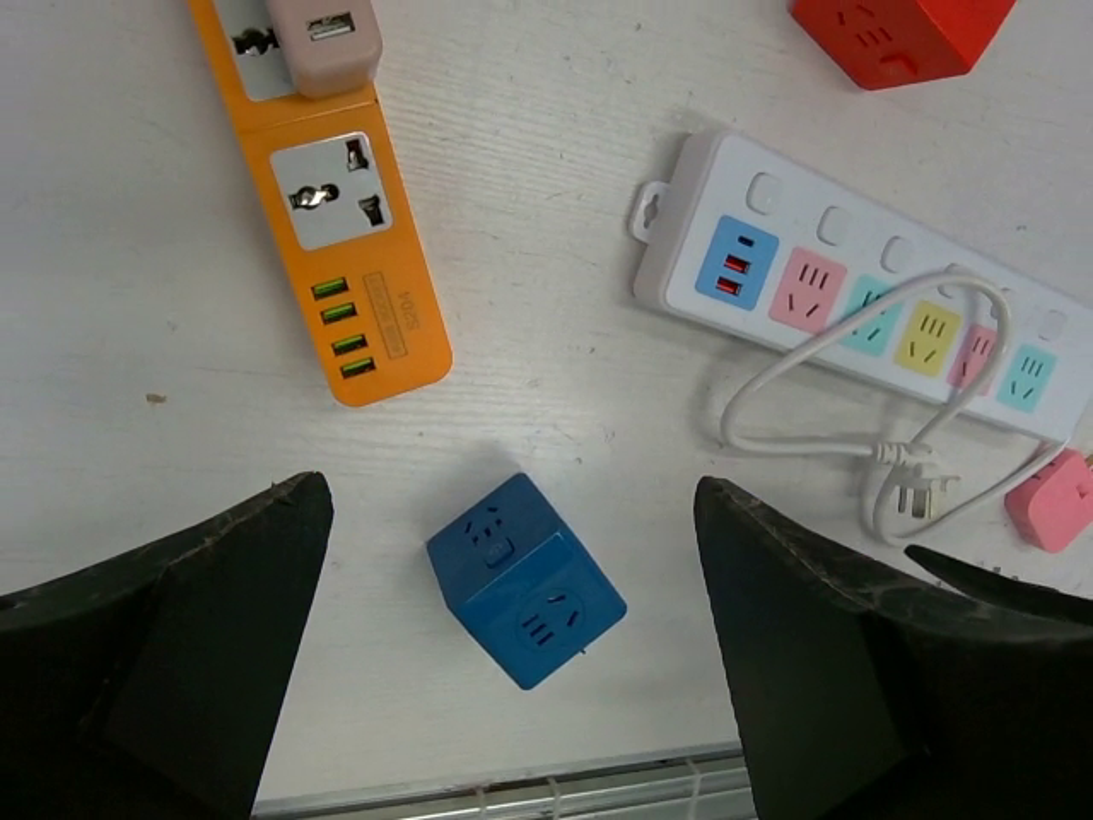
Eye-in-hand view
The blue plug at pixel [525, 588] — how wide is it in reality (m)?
About 0.057 metres.
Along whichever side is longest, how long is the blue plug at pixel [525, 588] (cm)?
About 8.0 centimetres.
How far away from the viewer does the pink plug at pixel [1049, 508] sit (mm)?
About 439 millimetres.
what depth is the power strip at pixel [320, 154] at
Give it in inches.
About 9.0 inches.
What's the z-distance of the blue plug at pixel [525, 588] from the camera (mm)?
About 274 millimetres.
